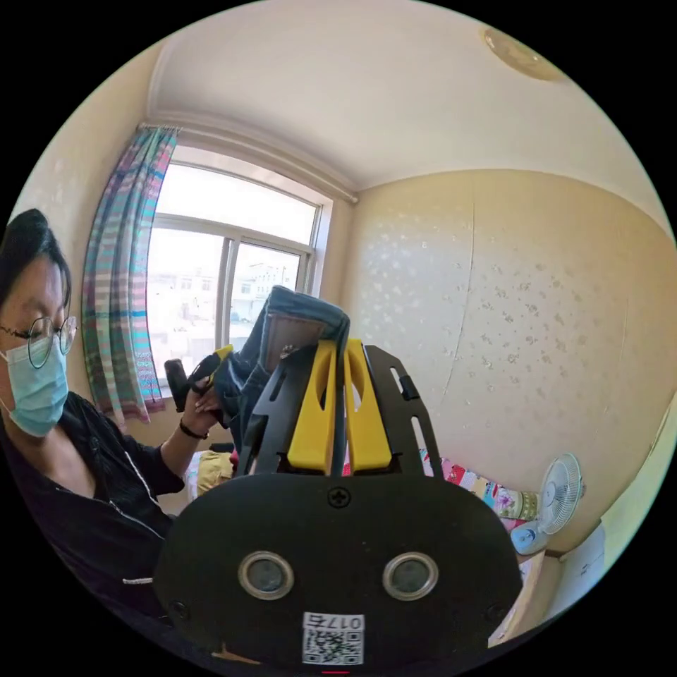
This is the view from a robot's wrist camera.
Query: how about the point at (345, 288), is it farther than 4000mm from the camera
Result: no
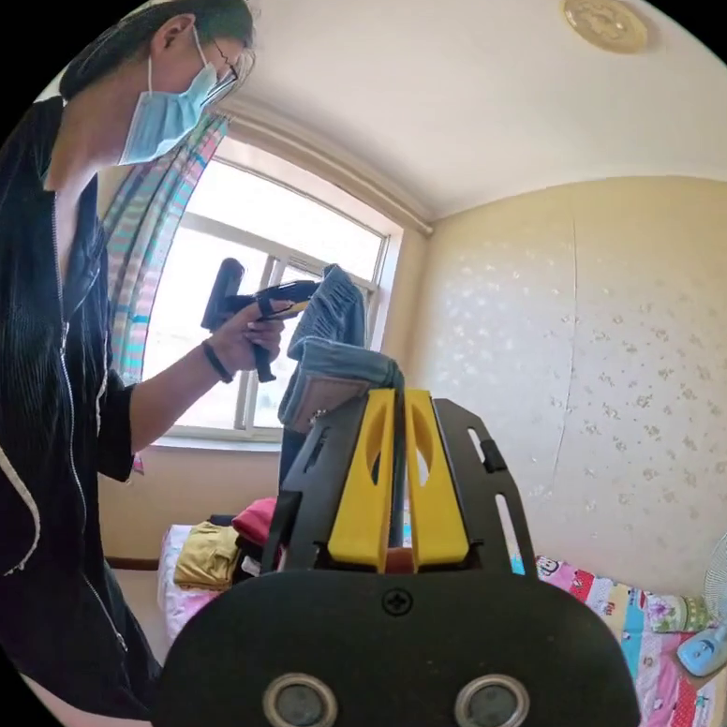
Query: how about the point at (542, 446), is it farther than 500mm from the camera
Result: yes
